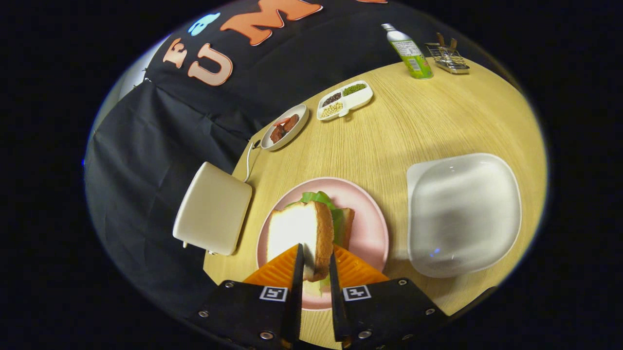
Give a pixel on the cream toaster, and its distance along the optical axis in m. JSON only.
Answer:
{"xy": [213, 209], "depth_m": 0.291}

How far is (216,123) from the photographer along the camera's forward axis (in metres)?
0.851

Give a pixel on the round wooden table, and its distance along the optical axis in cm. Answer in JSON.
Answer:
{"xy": [413, 126], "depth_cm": 19.9}

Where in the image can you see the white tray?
(462, 214)

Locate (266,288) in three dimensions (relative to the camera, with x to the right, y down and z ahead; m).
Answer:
(-0.027, 0.066, 0.064)

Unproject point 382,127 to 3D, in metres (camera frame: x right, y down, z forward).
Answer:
(0.113, -0.106, 0.242)

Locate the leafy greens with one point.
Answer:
(321, 199)

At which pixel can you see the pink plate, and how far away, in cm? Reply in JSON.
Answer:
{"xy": [372, 228], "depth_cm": 15.8}

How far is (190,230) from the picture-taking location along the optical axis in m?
0.237

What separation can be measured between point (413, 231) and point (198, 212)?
0.365 m

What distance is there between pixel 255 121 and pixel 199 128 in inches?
15.87

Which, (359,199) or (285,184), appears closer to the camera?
(359,199)

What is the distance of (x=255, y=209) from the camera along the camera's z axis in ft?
1.175

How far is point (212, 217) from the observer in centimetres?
28.5

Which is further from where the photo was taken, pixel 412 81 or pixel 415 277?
pixel 412 81

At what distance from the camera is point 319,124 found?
38.1 centimetres

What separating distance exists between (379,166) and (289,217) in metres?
0.143

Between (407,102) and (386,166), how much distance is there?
16.7cm

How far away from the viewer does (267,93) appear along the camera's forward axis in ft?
2.237

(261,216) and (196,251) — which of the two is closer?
(261,216)

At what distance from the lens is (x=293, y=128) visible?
387mm

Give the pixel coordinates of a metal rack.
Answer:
[448, 58]

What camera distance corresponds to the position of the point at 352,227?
178 mm
